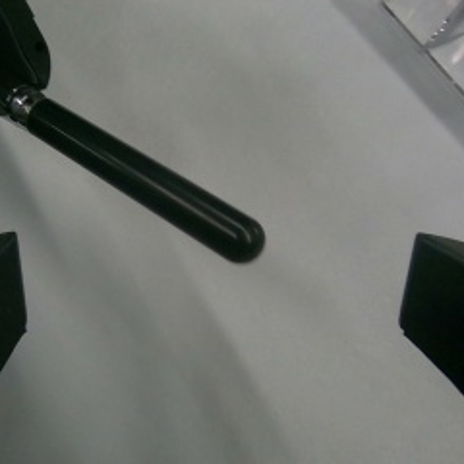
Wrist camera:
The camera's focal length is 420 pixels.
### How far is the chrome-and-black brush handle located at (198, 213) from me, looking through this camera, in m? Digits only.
0.103

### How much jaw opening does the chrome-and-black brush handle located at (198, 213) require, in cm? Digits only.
1.1

